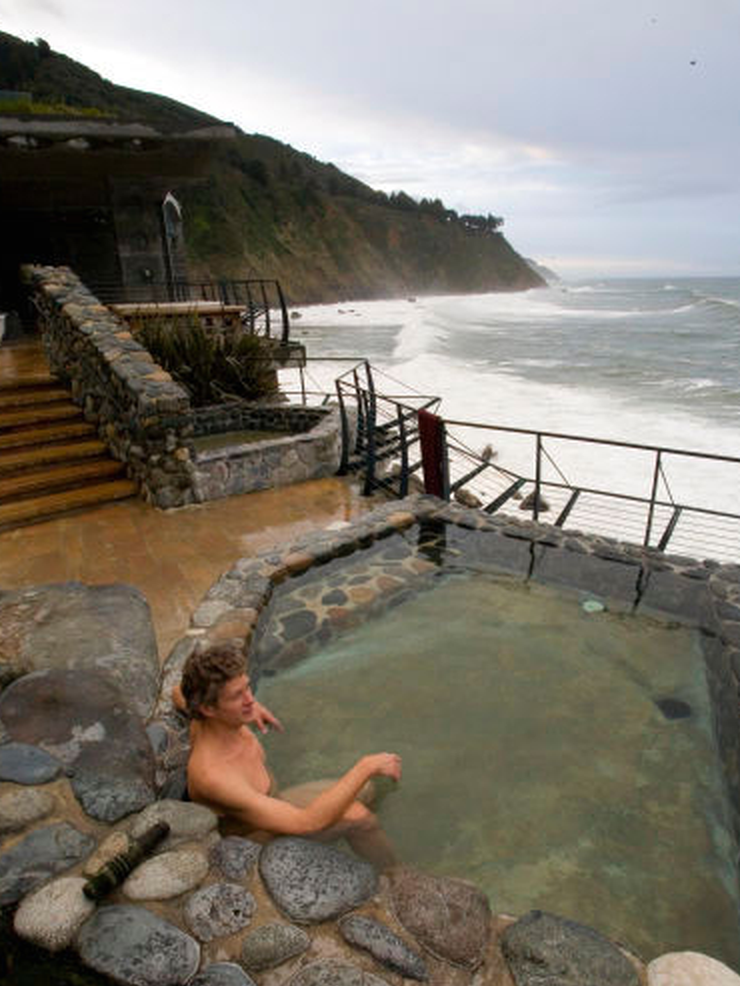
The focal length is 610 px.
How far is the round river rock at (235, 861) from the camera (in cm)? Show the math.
Edge pixels: (210, 858), (259, 858)
True span ≈ 17.1 cm
Apparent span = 259 − 210 = 49 px
Depth = focal length × true span / apparent span = 610 × 17.1 / 49 = 212.9 cm
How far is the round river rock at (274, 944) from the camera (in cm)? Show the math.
Edge pixels: (239, 961), (304, 930)
True span ≈ 22.1 cm
Apparent span = √((304 − 239)² + (961 − 930)²) = 72 px
Depth = focal length × true span / apparent span = 610 × 22.1 / 72 = 187.2 cm
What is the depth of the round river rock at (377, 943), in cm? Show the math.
Edge pixels: (340, 921), (426, 976)
True span ≈ 31.5 cm
Apparent span = √((426 − 340)² + (976 − 921)²) = 102 px
Depth = focal length × true span / apparent span = 610 × 31.5 / 102 = 188.4 cm
